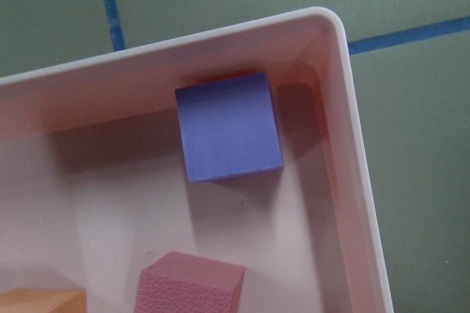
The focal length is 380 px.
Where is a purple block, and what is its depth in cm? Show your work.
Location: (226, 120)
Edges: (219, 80), (236, 175)
Size in pixels = sqrt((236 - 219)^2 + (175 - 80)^2) = 97 px
Real size ≈ 6.1 cm
Distance = focal length * real size / size in pixels = 380 * 6.1 / 97 = 23.9 cm
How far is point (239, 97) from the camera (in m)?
0.238
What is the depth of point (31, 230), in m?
0.313
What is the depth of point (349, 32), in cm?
29.4
